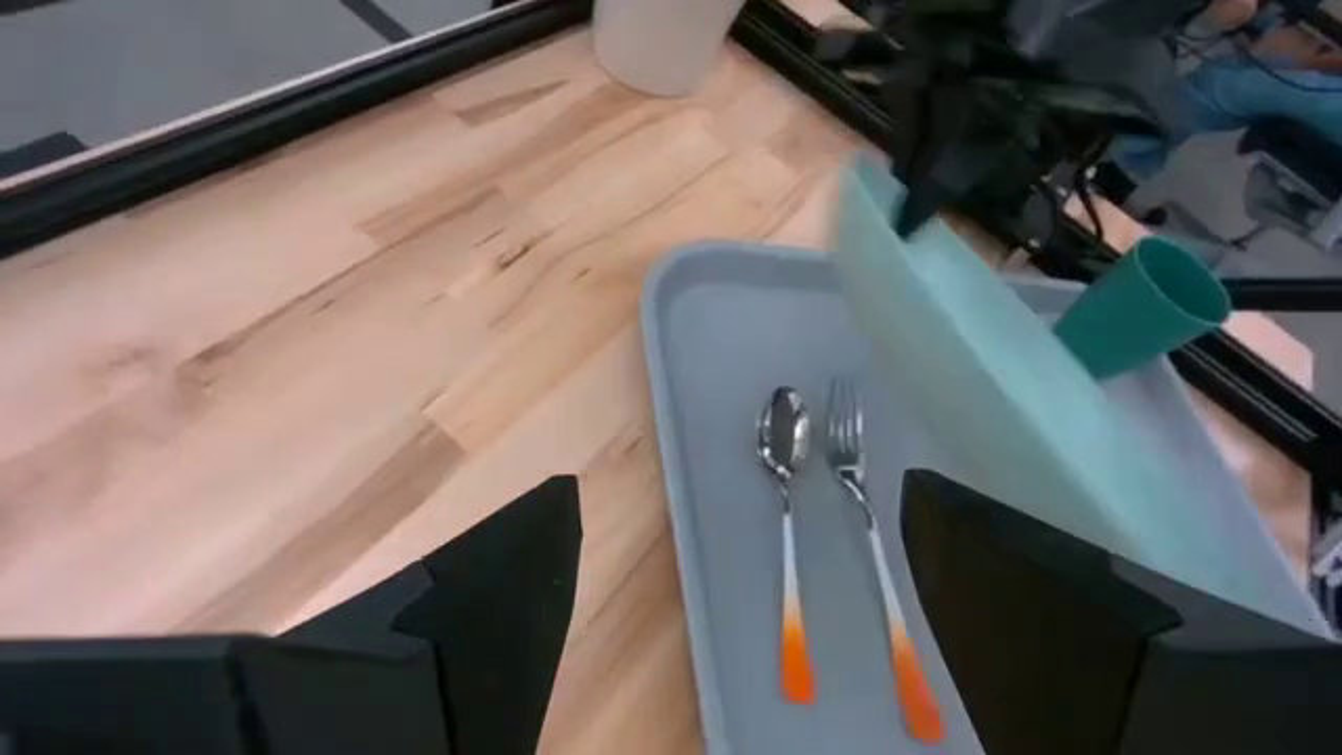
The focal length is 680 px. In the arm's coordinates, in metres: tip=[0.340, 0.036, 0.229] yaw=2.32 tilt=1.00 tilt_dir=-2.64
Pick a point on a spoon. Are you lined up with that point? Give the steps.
Spoon: pixel (783, 472)
Spot straight below the gripper: (511, 721)
Error right in the image ≈ 0.138 m
Error up in the image ≈ 0.138 m
Image right, in the arm's axes = (cos(yaw), sin(yaw)) = (cos(2.32), sin(2.32)) = (-0.681, 0.732)
Image up, in the arm's axes = (-sin(yaw), cos(yaw)) = (-0.732, -0.681)
Move = error right × image right + error up × image up = 0.138 × (-0.681, 0.732) + 0.138 × (-0.732, -0.681) = (-0.195, 0.007) m
Target = tip + move = (0.340, 0.036) + (-0.195, 0.007) = (0.145, 0.043) m
Distance to move = √((-0.195)² + 0.007²) = 0.195 m
Lined up (within 0.02 m)? 0.195 ≥ 0.02, so no
